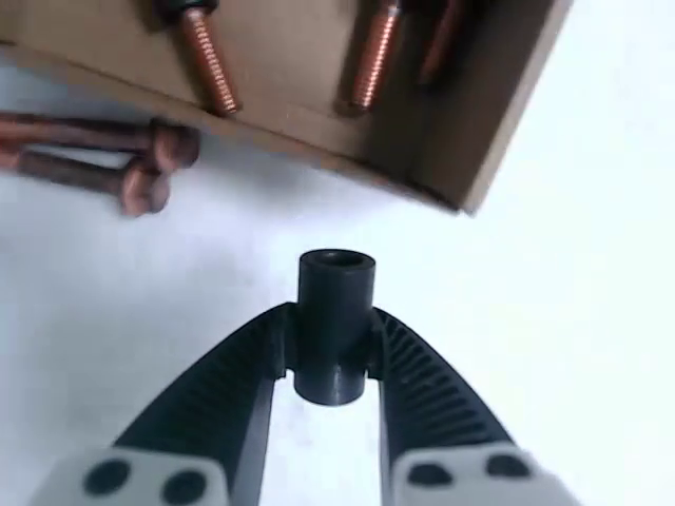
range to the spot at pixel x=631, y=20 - 0.15 metres
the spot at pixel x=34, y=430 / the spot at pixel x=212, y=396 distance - 0.15 metres
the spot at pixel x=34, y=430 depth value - 0.19 metres
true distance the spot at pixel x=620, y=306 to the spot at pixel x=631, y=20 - 0.10 metres
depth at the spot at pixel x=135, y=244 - 0.17 metres
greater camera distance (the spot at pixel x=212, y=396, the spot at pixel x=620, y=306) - the spot at pixel x=620, y=306
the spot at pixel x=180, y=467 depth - 0.07 metres
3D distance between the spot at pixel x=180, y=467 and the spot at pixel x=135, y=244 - 0.12 metres
